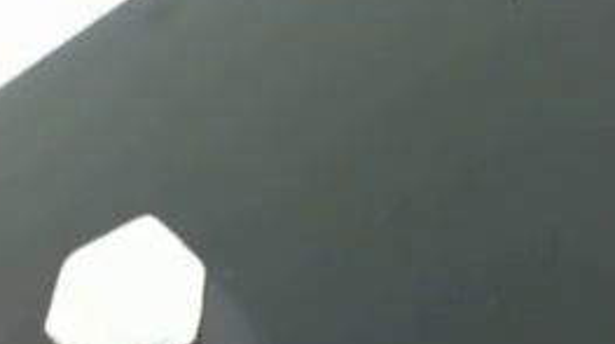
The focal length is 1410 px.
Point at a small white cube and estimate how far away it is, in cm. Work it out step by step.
Pixel: (129, 293)
Endpoints: (52, 338), (203, 262)
Size in the image = √((203 − 52)² + (338 − 262)²) = 169 px
Real size ≈ 5.0 cm
Depth = focal length × real size / size in the image = 1410 × 5.0 / 169 = 41.7 cm
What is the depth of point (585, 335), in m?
0.315
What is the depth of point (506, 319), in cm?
33.3
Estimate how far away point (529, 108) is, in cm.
38.2
